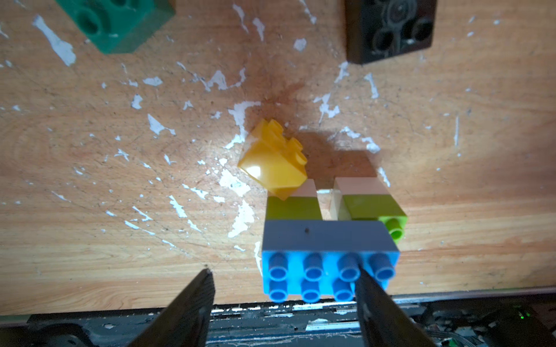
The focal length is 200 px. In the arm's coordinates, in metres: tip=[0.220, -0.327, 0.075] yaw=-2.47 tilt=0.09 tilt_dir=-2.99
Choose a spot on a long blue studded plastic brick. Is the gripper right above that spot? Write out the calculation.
Long blue studded plastic brick: at (313, 252)
Where the gripper would land: (281, 278)
Error right in the image ~ 0.015 m
Error up in the image ~ 0.015 m
Image right, in the arm's axes = (cos(yaw), sin(yaw)) = (cos(-2.47), sin(-2.47)) = (-0.783, -0.622)
Image up, in the arm's axes = (-sin(yaw), cos(yaw)) = (0.622, -0.783)
Move = error right * image right + error up * image up = 0.015 * (-0.783, -0.622) + 0.015 * (0.622, -0.783) = (-0.002, -0.021) m
Goal = tip + move = (0.220, -0.327) + (-0.002, -0.021) = (0.218, -0.348) m
Length of the move = sqrt((-0.002)**2 + (-0.021)**2) = 0.021 m
Lined up (within 0.02 m)? 0.021 >= 0.02, so no
